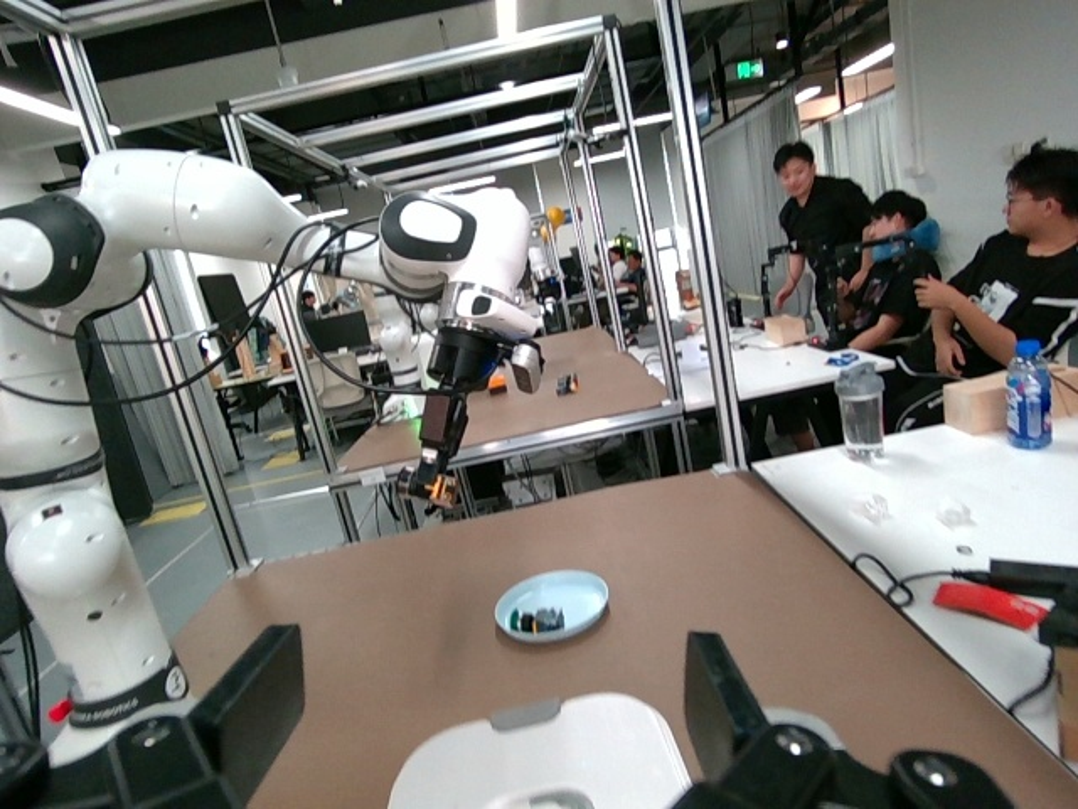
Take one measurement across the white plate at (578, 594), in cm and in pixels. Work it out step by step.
True size ≈ 17.7 cm
Edges: (498, 622), (606, 591)
Apparent size = √((606 − 498)² + (622 − 591)²) = 112 px
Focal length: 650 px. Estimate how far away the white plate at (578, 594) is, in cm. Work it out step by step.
Depth = focal length × true size / apparent size = 650 × 17.7 / 112 = 102.7 cm
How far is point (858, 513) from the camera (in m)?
1.159
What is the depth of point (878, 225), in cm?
297.2
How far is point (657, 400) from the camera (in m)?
2.253
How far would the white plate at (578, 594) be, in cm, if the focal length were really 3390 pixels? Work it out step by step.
Depth = focal length × true size / apparent size = 3390 × 17.7 / 112 = 535.7 cm
